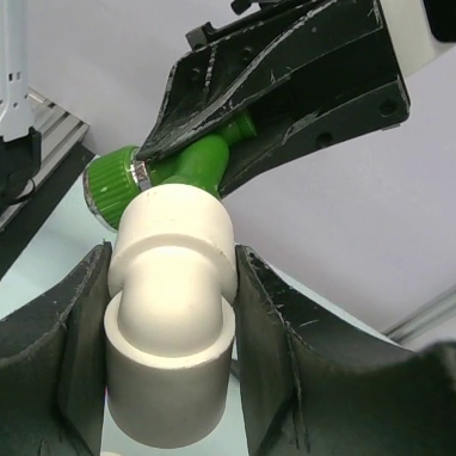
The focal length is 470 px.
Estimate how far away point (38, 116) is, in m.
0.786
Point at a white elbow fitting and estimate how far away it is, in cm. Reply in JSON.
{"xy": [168, 319], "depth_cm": 11.2}
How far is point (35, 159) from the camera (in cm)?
53.4
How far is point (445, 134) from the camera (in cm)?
70.3
